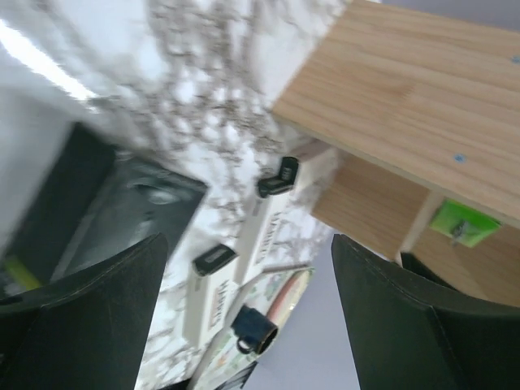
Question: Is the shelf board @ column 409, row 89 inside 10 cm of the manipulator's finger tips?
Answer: Nope.

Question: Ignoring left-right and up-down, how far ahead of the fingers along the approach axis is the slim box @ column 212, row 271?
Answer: ~10.5 cm.

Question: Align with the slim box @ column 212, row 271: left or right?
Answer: Left.

